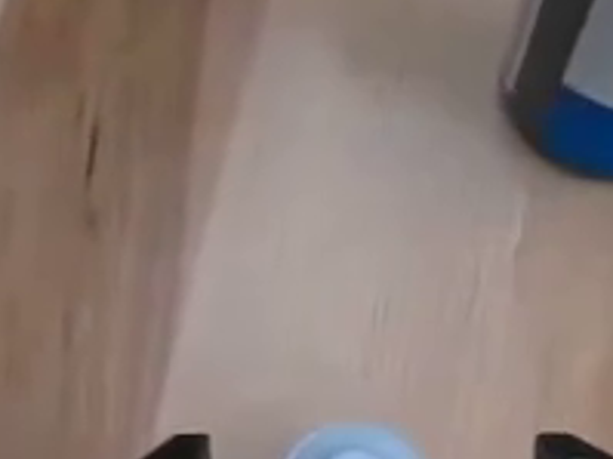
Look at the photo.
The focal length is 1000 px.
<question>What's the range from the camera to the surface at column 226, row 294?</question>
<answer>15.2 centimetres</answer>
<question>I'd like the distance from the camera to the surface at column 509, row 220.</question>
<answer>15.5 centimetres</answer>
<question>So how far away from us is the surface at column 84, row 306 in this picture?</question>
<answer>15.2 centimetres</answer>
